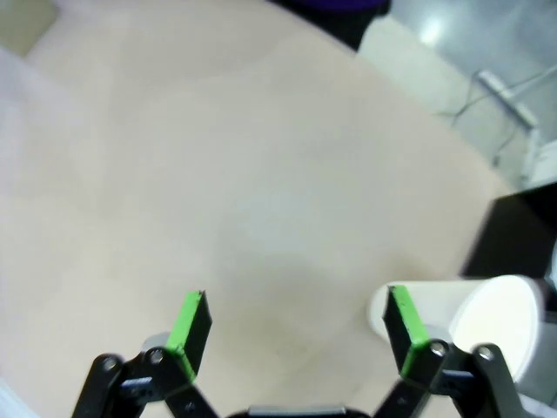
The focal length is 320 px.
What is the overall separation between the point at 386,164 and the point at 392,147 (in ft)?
0.073

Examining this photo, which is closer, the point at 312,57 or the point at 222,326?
the point at 222,326

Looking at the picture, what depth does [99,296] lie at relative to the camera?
28.4 cm

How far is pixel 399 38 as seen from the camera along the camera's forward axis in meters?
1.354

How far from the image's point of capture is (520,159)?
137.3 centimetres

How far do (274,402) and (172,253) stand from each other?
0.608ft

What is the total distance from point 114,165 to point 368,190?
0.269 meters

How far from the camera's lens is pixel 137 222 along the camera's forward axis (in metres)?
0.297

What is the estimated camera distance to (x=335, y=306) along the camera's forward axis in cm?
30.8

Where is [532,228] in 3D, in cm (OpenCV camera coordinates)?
(26.8, 1.4, 26.0)

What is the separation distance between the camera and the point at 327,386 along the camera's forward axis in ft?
0.976

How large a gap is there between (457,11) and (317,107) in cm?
186.5

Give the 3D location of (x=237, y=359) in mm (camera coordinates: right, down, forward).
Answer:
(-42, 143, 292)

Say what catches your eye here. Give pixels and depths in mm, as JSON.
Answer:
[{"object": "cup", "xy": [492, 322], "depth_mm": 158}]

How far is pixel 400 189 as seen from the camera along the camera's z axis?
329mm

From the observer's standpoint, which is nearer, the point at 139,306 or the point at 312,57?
the point at 139,306

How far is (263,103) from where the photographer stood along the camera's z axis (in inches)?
12.73
